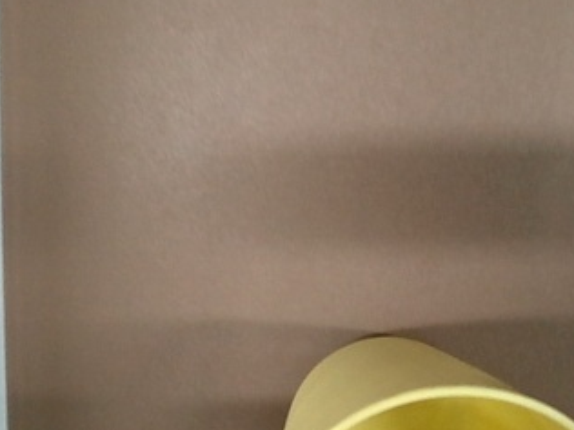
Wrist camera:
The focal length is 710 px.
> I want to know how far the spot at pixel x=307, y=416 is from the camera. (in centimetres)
15.7
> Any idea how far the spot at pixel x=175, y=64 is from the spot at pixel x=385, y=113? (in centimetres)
6.2
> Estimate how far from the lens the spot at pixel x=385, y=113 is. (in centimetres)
20.3
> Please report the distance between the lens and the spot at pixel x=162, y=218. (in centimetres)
21.2
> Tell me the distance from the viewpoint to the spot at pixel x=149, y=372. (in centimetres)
21.6
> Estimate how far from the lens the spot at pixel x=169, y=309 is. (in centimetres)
21.4
